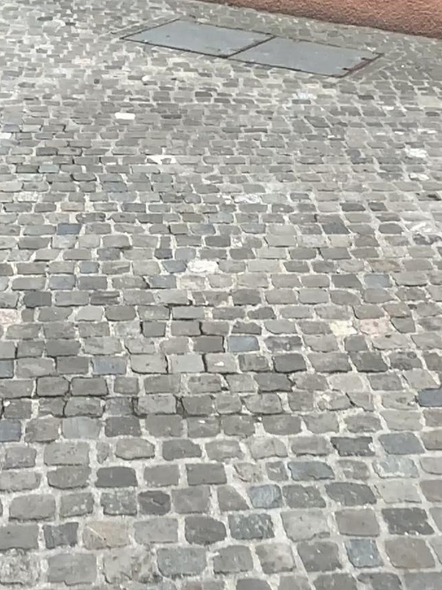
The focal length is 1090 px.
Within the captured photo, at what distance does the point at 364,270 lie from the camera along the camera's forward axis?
3.53 m

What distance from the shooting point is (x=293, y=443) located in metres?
2.65

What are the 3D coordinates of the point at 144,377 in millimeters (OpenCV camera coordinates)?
(-203, 219, 2903)

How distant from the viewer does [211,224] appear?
3.82 m

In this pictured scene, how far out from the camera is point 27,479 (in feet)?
8.11

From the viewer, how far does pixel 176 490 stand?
2464 millimetres

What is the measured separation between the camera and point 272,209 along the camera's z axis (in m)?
3.97

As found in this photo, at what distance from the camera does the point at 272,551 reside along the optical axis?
227 cm

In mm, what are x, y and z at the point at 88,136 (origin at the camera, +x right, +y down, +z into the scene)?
(-560, -669, 4596)

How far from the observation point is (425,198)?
13.5 feet

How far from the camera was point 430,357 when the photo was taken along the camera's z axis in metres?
3.04
